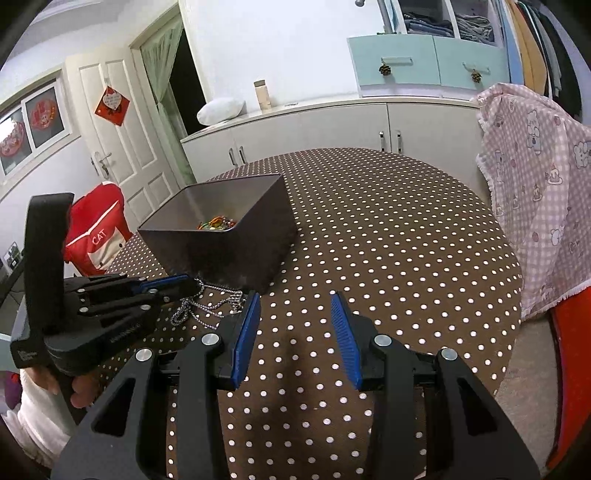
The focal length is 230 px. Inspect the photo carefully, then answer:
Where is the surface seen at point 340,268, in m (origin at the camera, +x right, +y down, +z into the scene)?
(0.039, 0.023, 0.190)

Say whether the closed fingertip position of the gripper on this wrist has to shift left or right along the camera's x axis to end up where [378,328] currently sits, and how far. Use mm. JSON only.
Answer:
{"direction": "right", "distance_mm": 55}

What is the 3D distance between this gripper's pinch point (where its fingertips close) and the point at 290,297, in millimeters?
51

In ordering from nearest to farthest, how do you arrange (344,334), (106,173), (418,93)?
(344,334) → (418,93) → (106,173)

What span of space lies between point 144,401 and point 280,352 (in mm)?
110

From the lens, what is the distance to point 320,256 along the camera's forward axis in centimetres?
20.7

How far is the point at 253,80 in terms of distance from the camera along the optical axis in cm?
122.8

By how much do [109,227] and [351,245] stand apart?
1039mm

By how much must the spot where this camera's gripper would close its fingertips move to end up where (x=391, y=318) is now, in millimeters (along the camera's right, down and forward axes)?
(65, 16, 12)

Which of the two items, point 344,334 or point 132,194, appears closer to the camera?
point 344,334

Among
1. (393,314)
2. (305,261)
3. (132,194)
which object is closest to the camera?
(393,314)

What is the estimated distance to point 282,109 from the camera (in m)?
0.931

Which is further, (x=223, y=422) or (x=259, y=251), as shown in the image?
(x=259, y=251)

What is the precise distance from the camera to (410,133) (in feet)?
2.482

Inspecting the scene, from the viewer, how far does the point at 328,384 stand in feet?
0.386

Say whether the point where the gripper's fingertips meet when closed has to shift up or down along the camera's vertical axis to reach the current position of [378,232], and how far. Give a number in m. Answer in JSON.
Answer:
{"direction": "up", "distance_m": 0.045}

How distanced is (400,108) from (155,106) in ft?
7.344

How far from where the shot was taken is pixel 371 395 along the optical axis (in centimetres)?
10.5

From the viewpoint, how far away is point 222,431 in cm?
10.0

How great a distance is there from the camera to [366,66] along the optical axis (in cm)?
71.0

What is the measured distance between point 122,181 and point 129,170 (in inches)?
5.19

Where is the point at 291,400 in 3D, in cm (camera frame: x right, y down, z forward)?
(-0.2, 9.6, 11.4)

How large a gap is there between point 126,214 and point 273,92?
147.1 cm

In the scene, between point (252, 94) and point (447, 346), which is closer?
point (447, 346)

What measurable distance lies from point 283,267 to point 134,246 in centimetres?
29.3

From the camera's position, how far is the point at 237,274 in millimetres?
175

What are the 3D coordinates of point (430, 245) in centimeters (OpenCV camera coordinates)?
(12.3, 0.4, 18.2)
